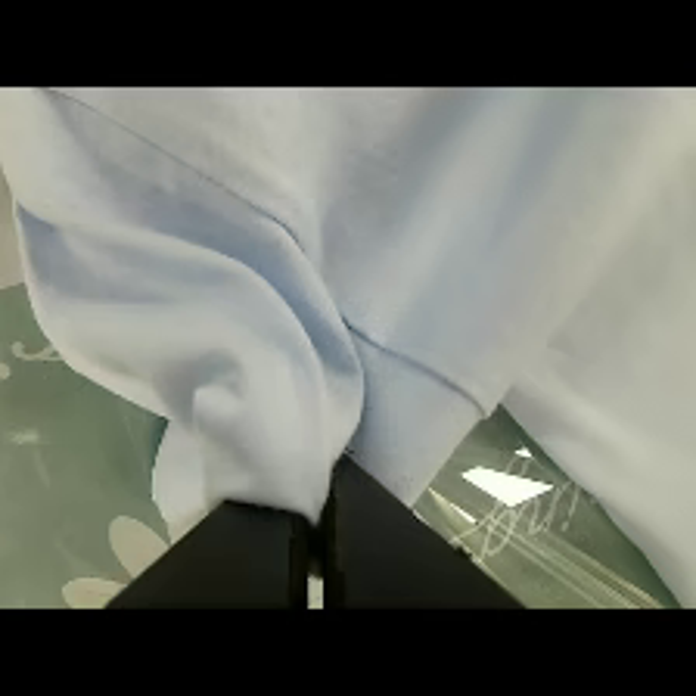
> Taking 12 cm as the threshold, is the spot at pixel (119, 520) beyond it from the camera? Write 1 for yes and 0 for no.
1
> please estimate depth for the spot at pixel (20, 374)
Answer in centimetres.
About 20.2 cm
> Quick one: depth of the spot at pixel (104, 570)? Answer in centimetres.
About 22.1 cm
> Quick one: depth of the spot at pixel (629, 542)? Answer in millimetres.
About 304 mm
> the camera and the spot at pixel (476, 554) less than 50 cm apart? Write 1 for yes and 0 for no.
1
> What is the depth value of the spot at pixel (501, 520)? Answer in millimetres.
About 278 mm
